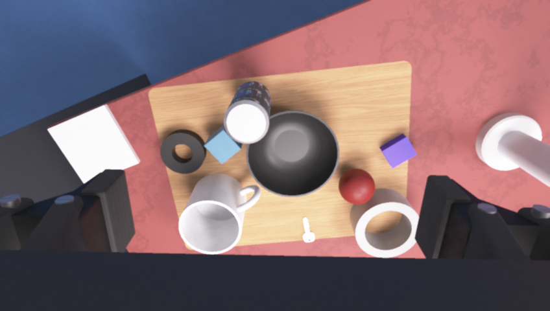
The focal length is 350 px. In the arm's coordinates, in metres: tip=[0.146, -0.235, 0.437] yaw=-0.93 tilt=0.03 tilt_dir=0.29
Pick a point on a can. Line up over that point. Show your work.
Can: pixel (248, 113)
Where the gripper would land: (275, 62)
Gap right in the image: about -0.030 m
Gap up in the image: about -0.041 m
Image right, in the arm's axes = (cos(yaw), sin(yaw)) = (cos(-0.93), sin(-0.93)) = (0.598, -0.802)
Image up, in the arm's axes = (-sin(yaw), cos(yaw)) = (0.802, 0.598)
Move = gap right * image right + gap up * image up = -0.030 * (0.598, -0.802) + (-0.041) * (0.802, 0.598) = (-0.051, 0.000) m
Goal = tip + move = (0.146, -0.235) + (-0.051, 0.000) = (0.095, -0.235) m
Length of the move = sqrt((-0.051)^2 + 0.000^2) = 0.051 m
Already lined up (within 0.02 m)? 0.051 >= 0.02, so no
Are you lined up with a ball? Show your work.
Ball: pixel (357, 186)
Where the gripper would land: (275, 62)
Gap right in the image: about 0.126 m
Gap up in the image: about -0.174 m
Image right, in the arm's axes = (cos(yaw), sin(yaw)) = (cos(-0.93), sin(-0.93)) = (0.598, -0.802)
Image up, in the arm's axes = (-sin(yaw), cos(yaw)) = (0.802, 0.598)
Move = gap right * image right + gap up * image up = 0.126 * (0.598, -0.802) + (-0.174) * (0.802, 0.598) = (-0.064, -0.205) m
Goal = tip + move = (0.146, -0.235) + (-0.064, -0.205) = (0.082, -0.440) m
Length of the move = sqrt((-0.064)^2 + (-0.205)^2) = 0.215 m
Lined up (within 0.02 m)? 0.215 >= 0.02, so no
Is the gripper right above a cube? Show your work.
Cube: pixel (222, 145)
Where the gripper would land: (275, 62)
Gap right in the image: about -0.077 m
Gap up in the image: about -0.117 m
Image right, in the arm's axes = (cos(yaw), sin(yaw)) = (cos(-0.93), sin(-0.93)) = (0.598, -0.802)
Image up, in the arm's axes = (-sin(yaw), cos(yaw)) = (0.802, 0.598)
Move = gap right * image right + gap up * image up = -0.077 * (0.598, -0.802) + (-0.117) * (0.802, 0.598) = (-0.140, -0.008) m
Goal = tip + move = (0.146, -0.235) + (-0.140, -0.008) = (0.006, -0.243) m
Length of the move = sqrt((-0.140)^2 + (-0.008)^2) = 0.140 m
Lined up (within 0.02 m)? 0.140 >= 0.02, so no
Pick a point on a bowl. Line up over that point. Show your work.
Bowl: pixel (294, 154)
Where the gripper would land: (275, 62)
Gap right in the image: about 0.032 m
Gap up in the image: about -0.144 m
Image right, in the arm's axes = (cos(yaw), sin(yaw)) = (cos(-0.93), sin(-0.93)) = (0.598, -0.802)
Image up, in the arm's axes = (-sin(yaw), cos(yaw)) = (0.802, 0.598)
Move = gap right * image right + gap up * image up = 0.032 * (0.598, -0.802) + (-0.144) * (0.802, 0.598) = (-0.096, -0.112) m
Goal = tip + move = (0.146, -0.235) + (-0.096, -0.112) = (0.050, -0.347) m
Length of the move = sqrt((-0.096)^2 + (-0.112)^2) = 0.148 m
Already lined up (within 0.02 m)? 0.148 >= 0.02, so no
